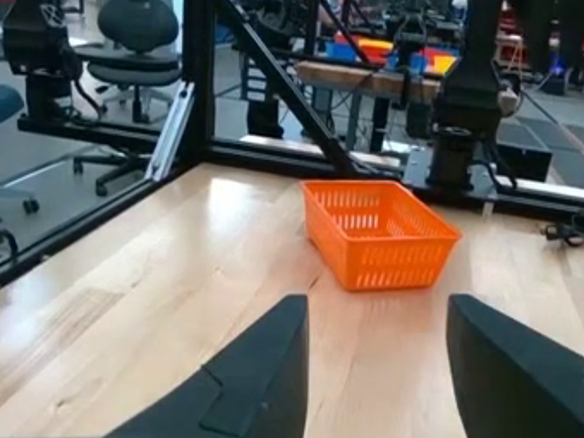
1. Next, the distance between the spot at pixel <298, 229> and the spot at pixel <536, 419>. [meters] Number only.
0.545
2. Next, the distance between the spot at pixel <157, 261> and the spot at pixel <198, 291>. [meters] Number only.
0.066
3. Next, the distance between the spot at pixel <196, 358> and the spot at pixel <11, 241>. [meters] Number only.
0.224
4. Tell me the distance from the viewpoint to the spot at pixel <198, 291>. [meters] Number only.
0.469
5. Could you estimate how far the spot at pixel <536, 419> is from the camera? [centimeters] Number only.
6.7
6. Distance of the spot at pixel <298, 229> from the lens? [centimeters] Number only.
61.1
